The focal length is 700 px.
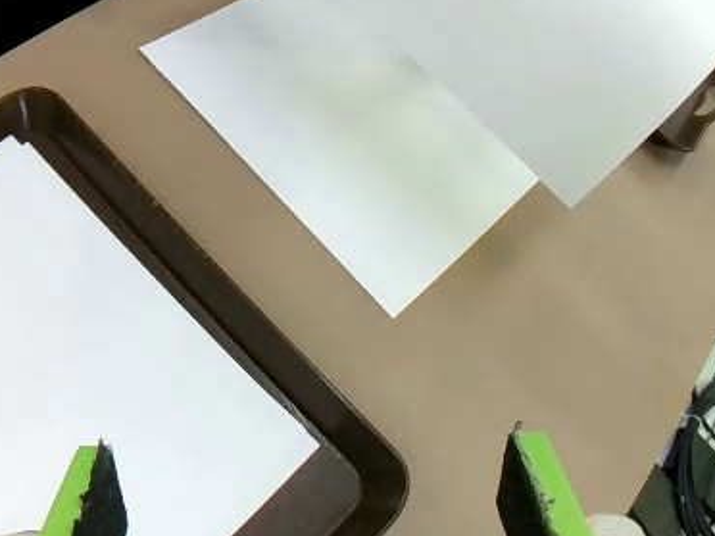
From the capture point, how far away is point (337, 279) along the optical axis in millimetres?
494

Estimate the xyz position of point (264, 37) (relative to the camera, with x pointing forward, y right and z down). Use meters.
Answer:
(0.570, -0.078, -0.198)

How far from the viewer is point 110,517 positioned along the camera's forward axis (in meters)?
0.127

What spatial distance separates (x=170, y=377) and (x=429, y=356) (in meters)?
0.182

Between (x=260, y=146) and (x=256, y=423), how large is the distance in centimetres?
21.3

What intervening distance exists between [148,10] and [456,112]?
28.2cm

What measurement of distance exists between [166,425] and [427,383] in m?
0.182

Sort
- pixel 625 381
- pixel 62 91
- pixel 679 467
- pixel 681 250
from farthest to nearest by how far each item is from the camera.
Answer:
1. pixel 679 467
2. pixel 681 250
3. pixel 625 381
4. pixel 62 91

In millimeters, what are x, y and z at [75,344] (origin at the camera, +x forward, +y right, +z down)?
(411, -176, 50)

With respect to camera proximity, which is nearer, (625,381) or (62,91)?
(62,91)

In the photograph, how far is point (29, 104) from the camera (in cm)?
45.1

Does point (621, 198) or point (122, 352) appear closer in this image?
point (122, 352)

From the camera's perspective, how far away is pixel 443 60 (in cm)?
42.7

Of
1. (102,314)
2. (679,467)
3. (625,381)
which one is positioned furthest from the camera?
(679,467)

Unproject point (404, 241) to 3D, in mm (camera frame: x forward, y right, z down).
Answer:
(525, 36, -20)

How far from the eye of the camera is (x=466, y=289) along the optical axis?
1.722 ft

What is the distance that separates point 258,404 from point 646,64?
0.319 meters

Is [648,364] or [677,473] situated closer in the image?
[648,364]

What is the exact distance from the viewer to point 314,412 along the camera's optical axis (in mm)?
436

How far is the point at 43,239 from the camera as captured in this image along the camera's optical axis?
0.432 m

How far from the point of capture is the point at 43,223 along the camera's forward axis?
1.429 feet

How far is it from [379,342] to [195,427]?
14.2 cm

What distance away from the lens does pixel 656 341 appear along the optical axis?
1.850 feet
